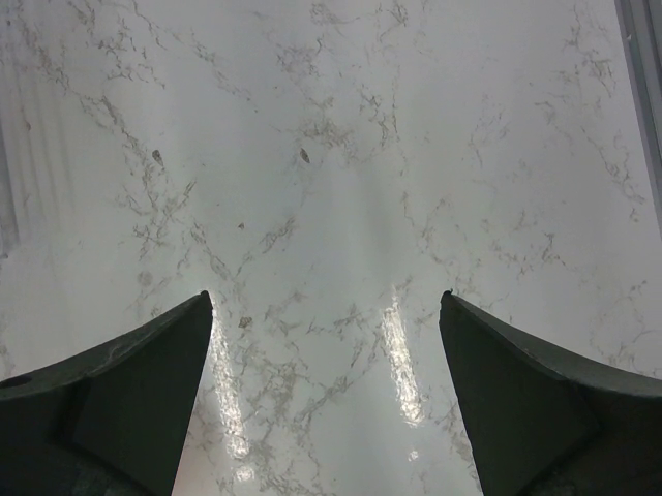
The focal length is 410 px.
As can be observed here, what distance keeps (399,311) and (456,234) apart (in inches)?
3.17

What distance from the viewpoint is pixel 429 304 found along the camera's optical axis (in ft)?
1.112

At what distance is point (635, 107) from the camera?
33.1 centimetres

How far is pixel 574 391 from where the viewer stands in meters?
0.068

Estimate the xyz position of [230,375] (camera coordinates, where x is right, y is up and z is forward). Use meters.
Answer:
(-0.085, -0.109, 0.347)

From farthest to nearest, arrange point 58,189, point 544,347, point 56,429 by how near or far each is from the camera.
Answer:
point 58,189 → point 544,347 → point 56,429

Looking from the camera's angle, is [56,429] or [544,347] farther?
[544,347]

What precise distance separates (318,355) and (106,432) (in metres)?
0.271

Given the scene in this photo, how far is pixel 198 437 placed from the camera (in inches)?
13.72

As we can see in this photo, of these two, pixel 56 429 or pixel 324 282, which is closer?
pixel 56 429

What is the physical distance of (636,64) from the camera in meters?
0.331

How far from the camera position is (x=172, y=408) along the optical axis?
0.371ft

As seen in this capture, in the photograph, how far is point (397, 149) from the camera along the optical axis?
0.340 metres

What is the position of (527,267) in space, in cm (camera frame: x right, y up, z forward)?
(16.5, -1.5, 33.5)

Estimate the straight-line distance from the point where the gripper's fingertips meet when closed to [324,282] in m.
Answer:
0.194

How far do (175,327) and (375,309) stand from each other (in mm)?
242

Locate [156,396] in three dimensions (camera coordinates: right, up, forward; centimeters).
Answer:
(-4.4, -3.8, 10.3)

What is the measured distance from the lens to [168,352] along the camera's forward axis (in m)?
0.111

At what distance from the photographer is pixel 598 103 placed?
0.332 metres

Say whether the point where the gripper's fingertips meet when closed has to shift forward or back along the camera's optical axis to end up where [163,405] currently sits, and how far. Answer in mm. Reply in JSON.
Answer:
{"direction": "back", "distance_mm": 41}

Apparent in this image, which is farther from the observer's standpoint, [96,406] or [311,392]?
[311,392]

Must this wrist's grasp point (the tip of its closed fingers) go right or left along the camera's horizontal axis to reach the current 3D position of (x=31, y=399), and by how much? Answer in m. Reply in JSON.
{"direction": "left", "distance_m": 0.044}

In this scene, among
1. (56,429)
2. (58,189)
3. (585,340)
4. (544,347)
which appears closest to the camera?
(56,429)

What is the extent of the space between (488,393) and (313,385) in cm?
25.8

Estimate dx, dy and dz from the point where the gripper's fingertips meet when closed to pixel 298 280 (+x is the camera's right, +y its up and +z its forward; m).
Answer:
(-0.024, -0.006, 0.195)

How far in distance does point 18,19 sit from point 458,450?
537 mm

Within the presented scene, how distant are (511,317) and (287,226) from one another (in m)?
0.203
